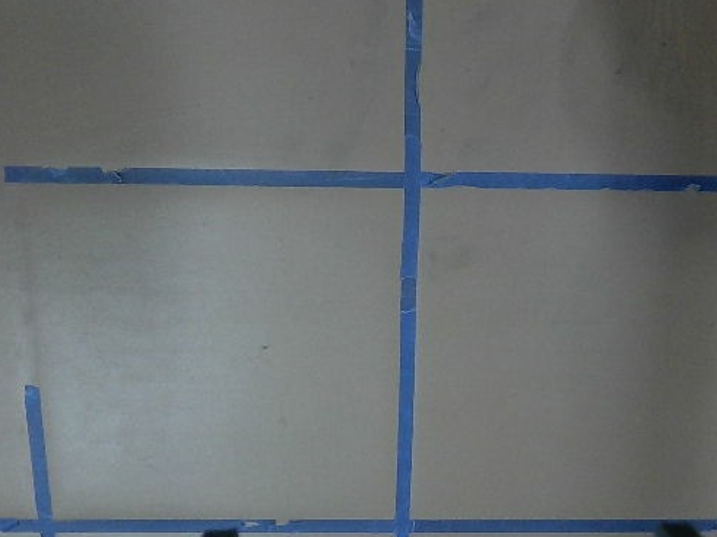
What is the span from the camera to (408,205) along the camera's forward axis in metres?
0.426

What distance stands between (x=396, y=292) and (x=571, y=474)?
0.178 meters

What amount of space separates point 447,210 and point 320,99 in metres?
0.103

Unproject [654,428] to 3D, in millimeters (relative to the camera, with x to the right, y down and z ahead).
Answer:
(202, 109, 451)

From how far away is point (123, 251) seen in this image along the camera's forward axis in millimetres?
435

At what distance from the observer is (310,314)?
1.444ft

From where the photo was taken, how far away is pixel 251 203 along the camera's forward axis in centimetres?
42.8

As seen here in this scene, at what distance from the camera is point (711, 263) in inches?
16.89

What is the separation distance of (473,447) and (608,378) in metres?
0.101

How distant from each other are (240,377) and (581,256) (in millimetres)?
236

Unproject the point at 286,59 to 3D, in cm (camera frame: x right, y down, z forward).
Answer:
(-4.2, -12.4, 41.2)

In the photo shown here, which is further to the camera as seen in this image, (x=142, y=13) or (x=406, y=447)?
(x=406, y=447)

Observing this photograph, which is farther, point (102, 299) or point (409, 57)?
point (102, 299)

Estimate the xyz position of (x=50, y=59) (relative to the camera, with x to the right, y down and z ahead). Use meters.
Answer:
(-0.182, -0.123, 0.416)

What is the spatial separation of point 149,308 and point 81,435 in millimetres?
102

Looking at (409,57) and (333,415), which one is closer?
(409,57)

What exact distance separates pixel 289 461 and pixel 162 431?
87mm

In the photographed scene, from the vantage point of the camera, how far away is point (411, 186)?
16.69 inches

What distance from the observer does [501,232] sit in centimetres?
42.8

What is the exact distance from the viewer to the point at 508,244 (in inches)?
16.91

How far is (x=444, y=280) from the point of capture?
0.434 metres
